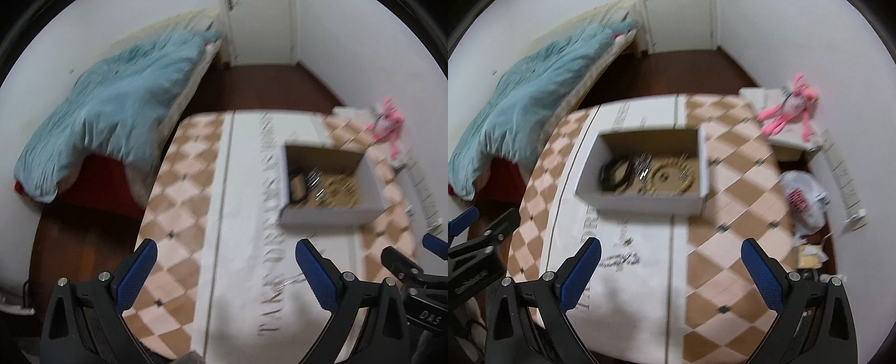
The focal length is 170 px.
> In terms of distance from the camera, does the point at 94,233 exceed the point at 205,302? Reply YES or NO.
YES
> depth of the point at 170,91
18.7 in
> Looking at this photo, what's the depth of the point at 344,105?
41.0 in
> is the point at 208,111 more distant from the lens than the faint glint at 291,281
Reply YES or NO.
YES
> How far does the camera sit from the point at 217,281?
8.9 in
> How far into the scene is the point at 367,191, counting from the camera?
9.1 in
